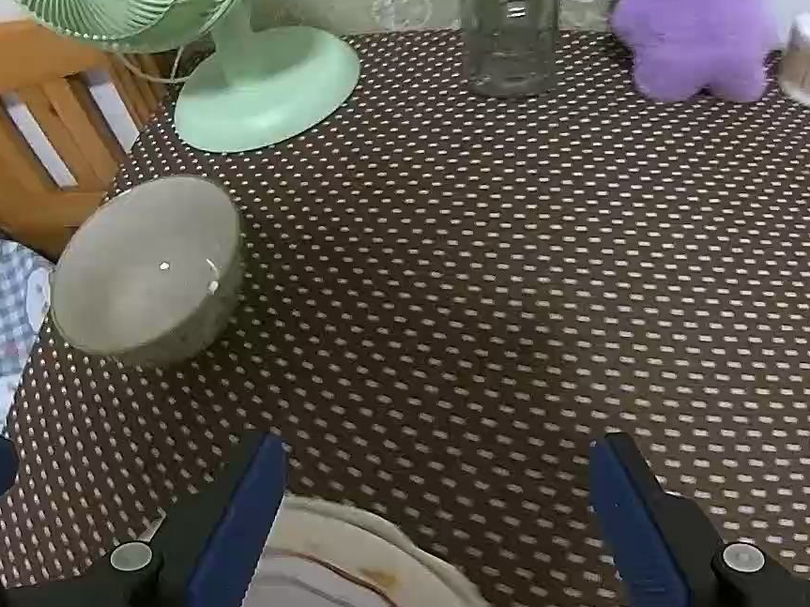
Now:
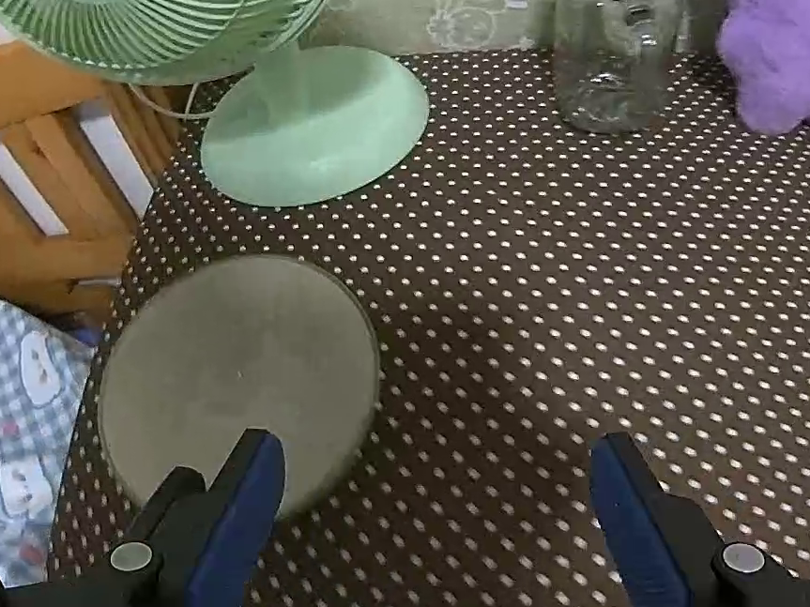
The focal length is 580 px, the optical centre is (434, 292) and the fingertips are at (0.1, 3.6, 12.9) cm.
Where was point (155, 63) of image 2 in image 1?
[122, 35]
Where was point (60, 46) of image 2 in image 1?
[56, 22]
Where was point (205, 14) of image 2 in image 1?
[151, 0]
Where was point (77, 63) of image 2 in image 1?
[71, 35]
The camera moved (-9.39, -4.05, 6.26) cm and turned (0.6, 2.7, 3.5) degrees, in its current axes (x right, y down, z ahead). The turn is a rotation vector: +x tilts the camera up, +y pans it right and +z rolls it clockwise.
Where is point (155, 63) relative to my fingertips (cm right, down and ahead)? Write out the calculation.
Match in image 1: (122, 35)
Lens distortion: too large to triangulate
Depth by eye ≈ 24.6 cm
Right of the camera ≈ -13.8 cm
Down from the camera ≈ -11.3 cm
Offset = (right, down, depth) − fingertips = (-13.8, -11.3, 24.6) − (0.1, 3.6, 12.9) = (-13.9, -14.9, 11.7) cm
Between the fingers? no
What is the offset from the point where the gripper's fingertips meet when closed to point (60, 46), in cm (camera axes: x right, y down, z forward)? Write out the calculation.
Match in image 1: (56, 22)
Lens distortion: too large to triangulate
Depth by eye ≈ 22.9 cm
Right of the camera ≈ -18.9 cm
Down from the camera ≈ -12.4 cm
Offset = (right, down, depth) − fingertips = (-18.9, -12.4, 22.9) − (0.1, 3.6, 12.9) = (-19.0, -16.0, 10.0) cm
Between the fingers? no
